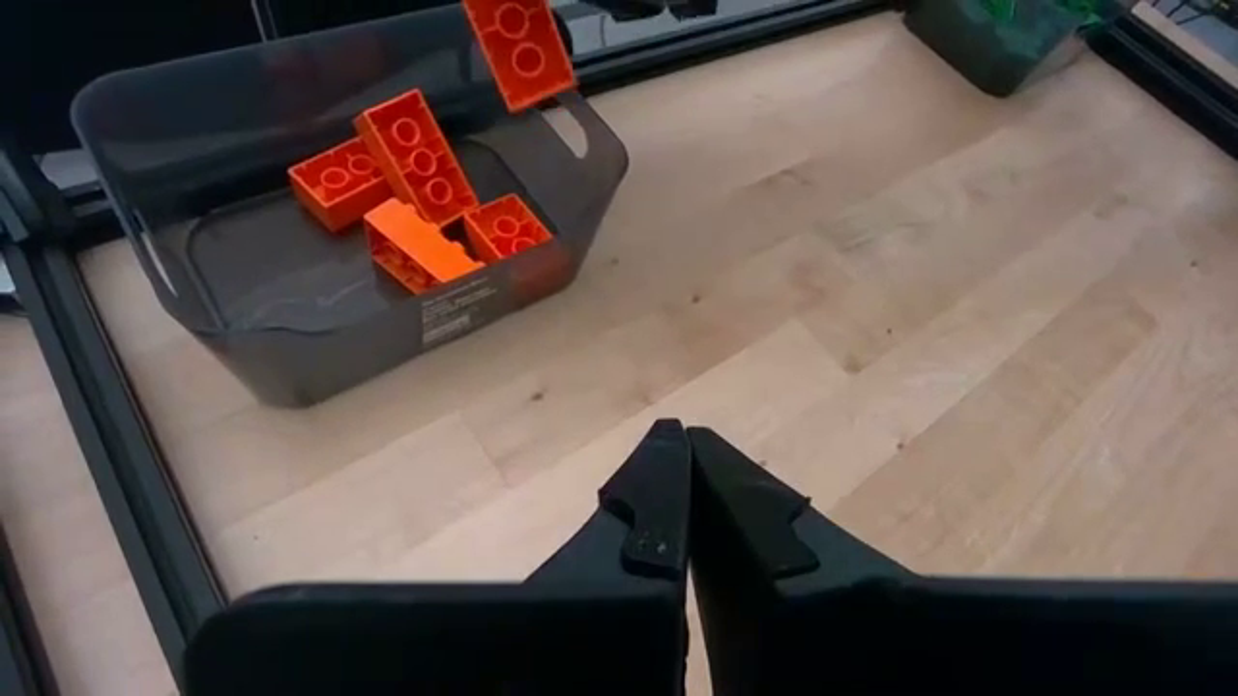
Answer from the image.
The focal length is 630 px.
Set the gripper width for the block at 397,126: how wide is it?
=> The physical width of the block at 397,126 comes out to 0.037 m.
